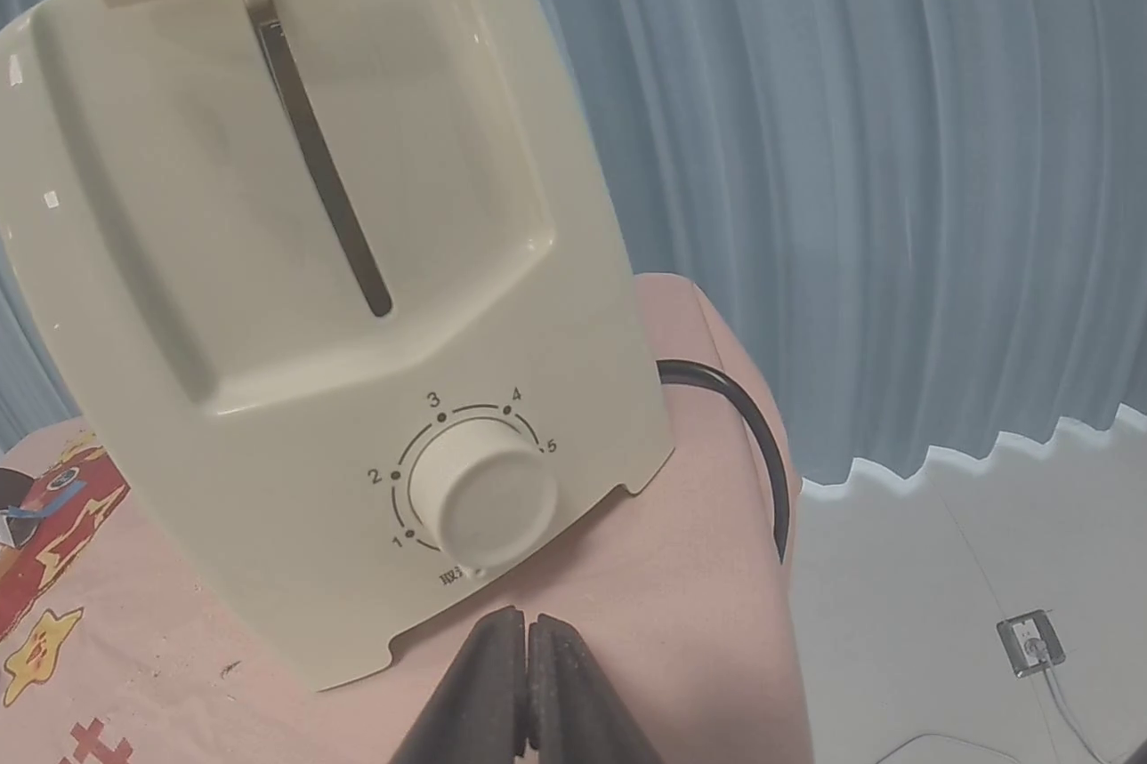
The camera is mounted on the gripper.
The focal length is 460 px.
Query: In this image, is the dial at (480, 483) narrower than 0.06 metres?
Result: yes
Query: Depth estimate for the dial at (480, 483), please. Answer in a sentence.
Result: The dial at (480, 483) has a depth from the camera of 0.087 metres.
